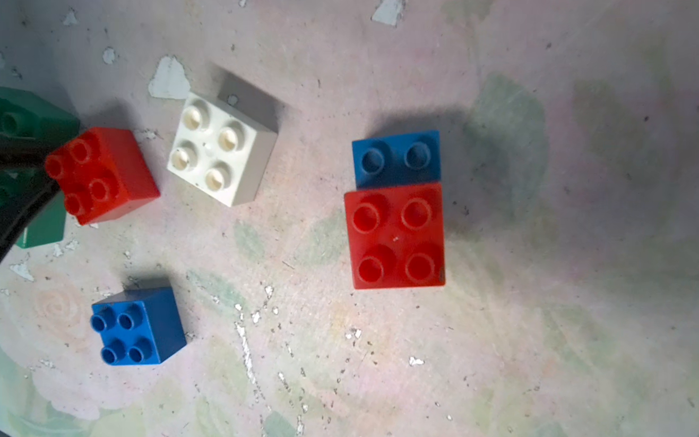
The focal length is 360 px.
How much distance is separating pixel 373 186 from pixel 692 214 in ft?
0.393

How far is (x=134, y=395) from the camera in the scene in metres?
0.208

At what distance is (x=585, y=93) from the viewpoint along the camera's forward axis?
13.5 cm

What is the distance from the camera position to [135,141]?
18.0 centimetres

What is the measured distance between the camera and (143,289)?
0.193 metres

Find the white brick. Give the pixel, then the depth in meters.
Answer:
(222, 150), 0.146 meters

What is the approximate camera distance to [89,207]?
162mm

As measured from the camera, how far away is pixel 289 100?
161 mm

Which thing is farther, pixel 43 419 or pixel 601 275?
pixel 43 419

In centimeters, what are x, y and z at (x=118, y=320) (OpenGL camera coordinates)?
(-11.1, -4.6, -17.1)

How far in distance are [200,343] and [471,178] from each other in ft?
0.518

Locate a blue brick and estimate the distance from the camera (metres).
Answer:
(137, 325), 0.171 metres

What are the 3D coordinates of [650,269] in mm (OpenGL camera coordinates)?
(119, -19, -137)

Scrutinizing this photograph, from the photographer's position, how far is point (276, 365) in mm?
182

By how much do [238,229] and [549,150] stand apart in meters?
0.139

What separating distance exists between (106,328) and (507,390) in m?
0.192

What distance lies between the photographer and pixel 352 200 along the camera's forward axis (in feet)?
0.394

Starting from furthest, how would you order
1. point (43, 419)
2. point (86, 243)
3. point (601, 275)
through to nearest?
point (43, 419) > point (86, 243) > point (601, 275)
